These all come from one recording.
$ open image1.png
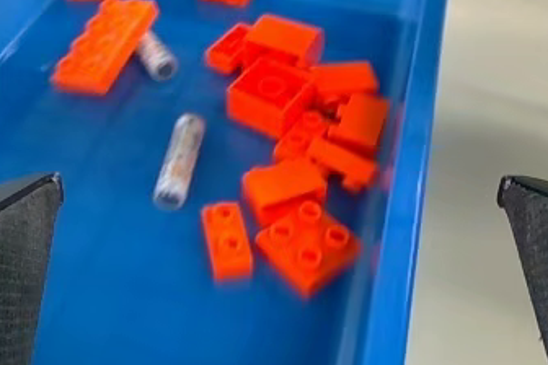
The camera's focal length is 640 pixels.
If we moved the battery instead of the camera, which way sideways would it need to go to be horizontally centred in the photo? right
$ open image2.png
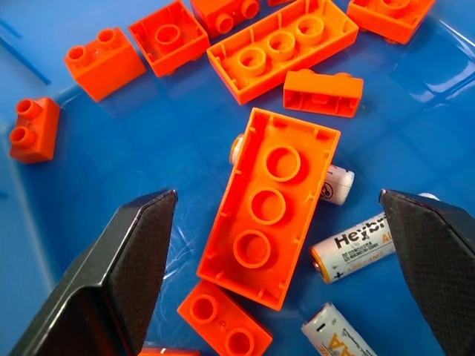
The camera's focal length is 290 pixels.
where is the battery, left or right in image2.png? right
